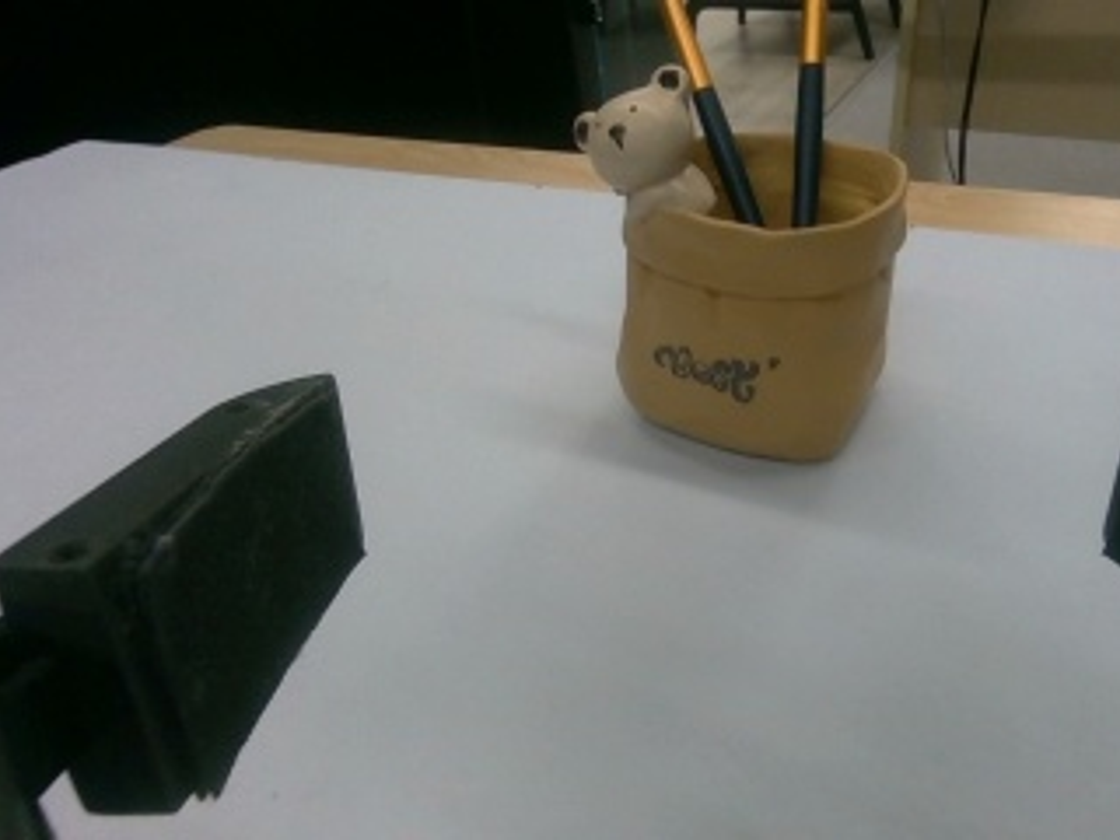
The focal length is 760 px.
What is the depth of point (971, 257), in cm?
32.0
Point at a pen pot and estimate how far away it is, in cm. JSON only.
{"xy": [757, 302], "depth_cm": 19.6}
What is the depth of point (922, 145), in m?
1.463
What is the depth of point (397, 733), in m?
0.171
